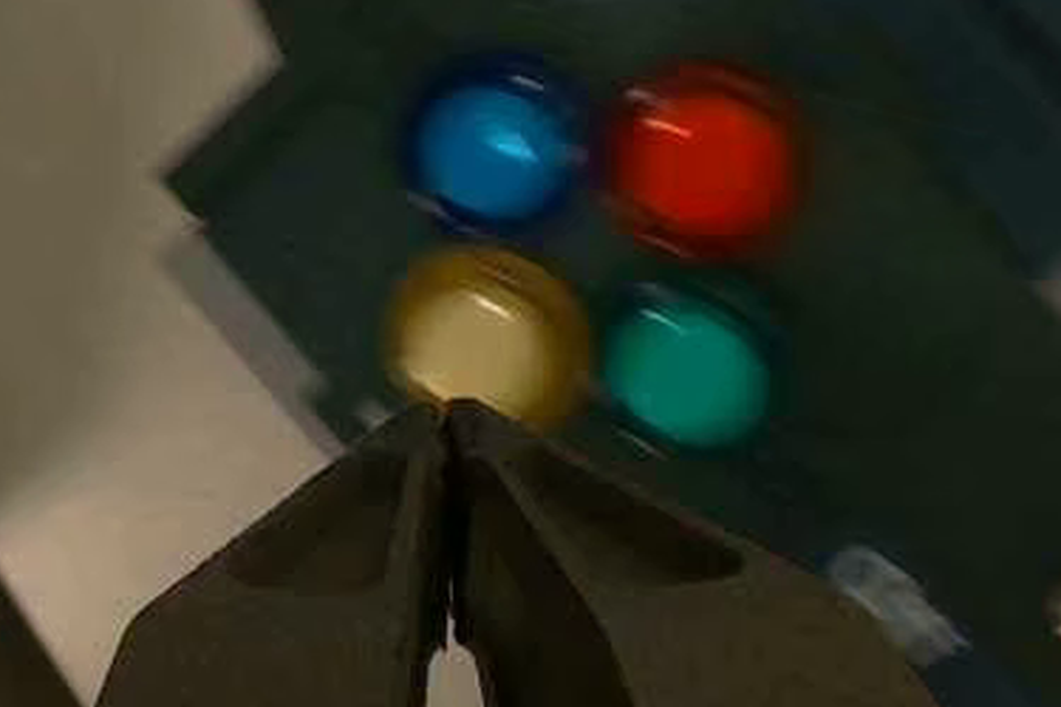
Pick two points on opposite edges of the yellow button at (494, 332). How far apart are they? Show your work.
Actual size ~ 3.4 cm
Edge pixels: (390, 307), (588, 356)
Size in the image = sqrt((588 - 390)**2 + (356 - 307)**2) = 204 px
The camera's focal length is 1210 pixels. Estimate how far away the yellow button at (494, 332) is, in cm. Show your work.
Depth = focal length * actual size / size in the image = 1210 * 3.4 / 204 = 20.2 cm
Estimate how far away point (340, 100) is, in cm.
20.7
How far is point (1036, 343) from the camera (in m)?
0.186
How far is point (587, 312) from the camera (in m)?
0.203
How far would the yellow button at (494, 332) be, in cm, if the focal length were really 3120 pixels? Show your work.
Depth = focal length * actual size / size in the image = 3120 * 3.4 / 204 = 52.0 cm
